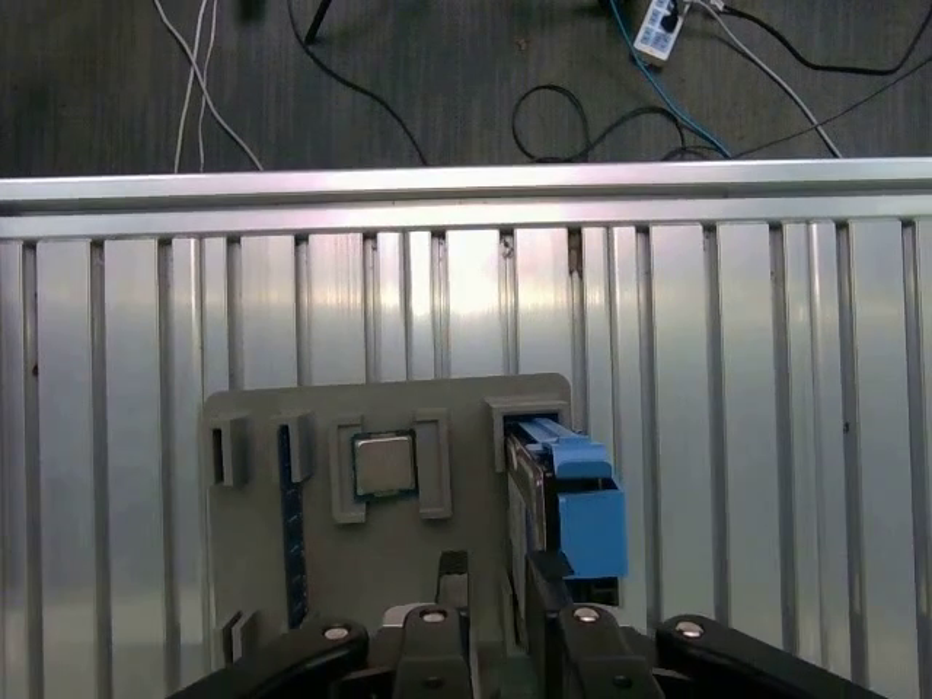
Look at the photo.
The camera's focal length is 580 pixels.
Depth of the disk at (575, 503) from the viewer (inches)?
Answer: Around 6.9 inches
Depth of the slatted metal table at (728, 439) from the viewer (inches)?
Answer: Around 13.3 inches
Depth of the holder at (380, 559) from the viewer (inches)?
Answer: Around 12.8 inches
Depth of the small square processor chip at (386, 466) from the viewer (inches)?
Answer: Around 12.5 inches
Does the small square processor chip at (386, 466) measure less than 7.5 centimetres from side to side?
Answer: Yes
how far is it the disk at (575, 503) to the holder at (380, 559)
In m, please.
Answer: Around 0.183 metres
